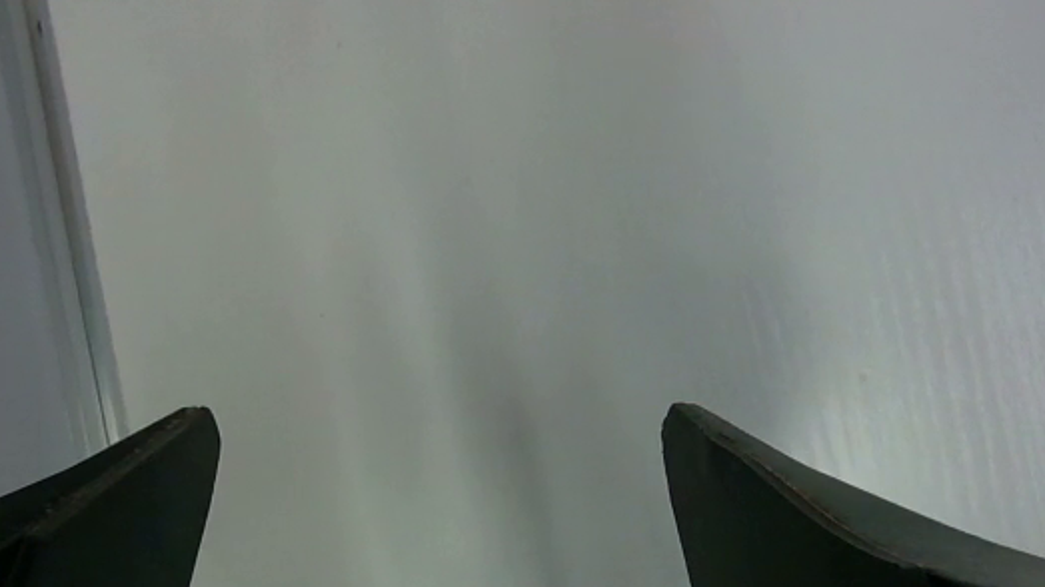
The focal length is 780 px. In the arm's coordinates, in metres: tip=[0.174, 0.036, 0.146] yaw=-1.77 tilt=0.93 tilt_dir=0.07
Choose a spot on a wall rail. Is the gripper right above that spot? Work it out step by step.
Wall rail: at (52, 186)
Spot straight below the gripper: (573, 385)
Error right in the picture ≈ -0.256 m
Error up in the picture ≈ 0.093 m
Picture right, in the arm's axes = (cos(yaw), sin(yaw)) = (cos(-1.77), sin(-1.77)) = (-0.198, -0.980)
Picture up, in the arm's axes = (-sin(yaw), cos(yaw)) = (0.980, -0.198)
Move = error right × picture right + error up × picture up = -0.256 × (-0.198, -0.980) + 0.093 × (0.980, -0.198) = (0.142, 0.232) m
New position = tip + move = (0.174, 0.036) + (0.142, 0.232) = (0.316, 0.268) m
Length of the move = √(0.142² + 0.232²) = 0.272 m
Lined up (within 0.02 m)? 0.272 ≥ 0.02, so no
